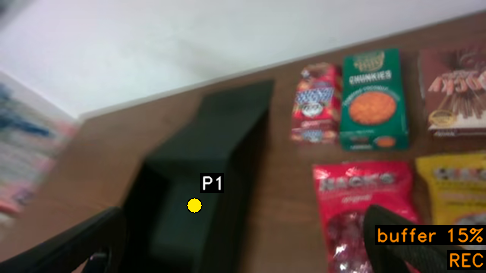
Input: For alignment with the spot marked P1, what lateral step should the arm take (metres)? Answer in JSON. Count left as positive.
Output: {"left_m": 0.083}
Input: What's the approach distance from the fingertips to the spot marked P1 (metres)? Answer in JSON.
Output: {"value_m": 0.267}
